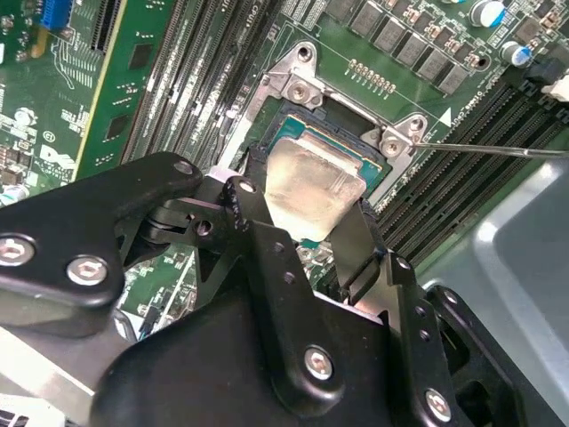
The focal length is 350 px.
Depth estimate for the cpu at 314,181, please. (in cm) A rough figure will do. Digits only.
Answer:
14
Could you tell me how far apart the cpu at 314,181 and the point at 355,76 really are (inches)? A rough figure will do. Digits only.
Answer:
2
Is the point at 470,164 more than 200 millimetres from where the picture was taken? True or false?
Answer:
false
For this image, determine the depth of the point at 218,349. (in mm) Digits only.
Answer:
62
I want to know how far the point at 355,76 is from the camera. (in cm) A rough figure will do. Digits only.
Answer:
14
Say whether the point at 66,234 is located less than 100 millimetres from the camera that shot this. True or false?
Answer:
true
